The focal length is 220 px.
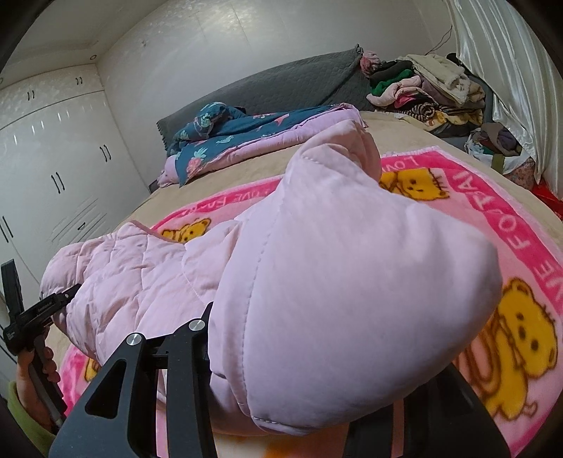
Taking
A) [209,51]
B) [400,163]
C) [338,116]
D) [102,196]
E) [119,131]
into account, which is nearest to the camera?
[400,163]

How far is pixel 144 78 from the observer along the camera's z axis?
1.718 m

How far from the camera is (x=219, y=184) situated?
993 millimetres

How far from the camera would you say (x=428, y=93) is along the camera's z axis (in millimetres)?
1012

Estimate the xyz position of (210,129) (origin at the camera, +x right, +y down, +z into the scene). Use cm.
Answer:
(-49.4, -72.3, 135.6)

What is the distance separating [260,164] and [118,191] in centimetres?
220.9

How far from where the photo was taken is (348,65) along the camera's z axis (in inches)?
55.84

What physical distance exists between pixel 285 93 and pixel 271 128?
2.442ft

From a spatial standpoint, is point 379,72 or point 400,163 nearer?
point 400,163

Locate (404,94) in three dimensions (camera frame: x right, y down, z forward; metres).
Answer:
(0.853, -0.935, 1.077)

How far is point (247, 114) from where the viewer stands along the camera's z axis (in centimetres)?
176.6

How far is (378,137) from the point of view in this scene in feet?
2.643

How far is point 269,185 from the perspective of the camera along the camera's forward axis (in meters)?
0.674

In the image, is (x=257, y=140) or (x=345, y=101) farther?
(x=345, y=101)

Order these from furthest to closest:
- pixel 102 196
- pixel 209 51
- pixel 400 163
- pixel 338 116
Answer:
pixel 102 196, pixel 209 51, pixel 338 116, pixel 400 163

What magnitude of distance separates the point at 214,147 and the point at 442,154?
3.998ft

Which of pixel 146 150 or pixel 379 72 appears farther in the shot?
pixel 146 150

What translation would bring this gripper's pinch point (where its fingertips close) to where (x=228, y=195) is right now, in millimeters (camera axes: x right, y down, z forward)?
(-177, -159, 584)

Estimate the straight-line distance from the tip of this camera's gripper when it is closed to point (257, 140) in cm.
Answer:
119.7

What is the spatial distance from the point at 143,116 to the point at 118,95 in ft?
2.000

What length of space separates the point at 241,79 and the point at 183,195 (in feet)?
4.639

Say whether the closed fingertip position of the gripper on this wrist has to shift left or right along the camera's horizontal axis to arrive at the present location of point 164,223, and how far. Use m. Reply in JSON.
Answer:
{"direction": "left", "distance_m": 0.415}

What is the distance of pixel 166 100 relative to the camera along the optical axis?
1.891 meters

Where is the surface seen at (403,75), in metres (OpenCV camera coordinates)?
(0.901, -1.134, 1.073)

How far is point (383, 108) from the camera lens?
1369 millimetres

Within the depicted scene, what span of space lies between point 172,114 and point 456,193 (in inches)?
103.25
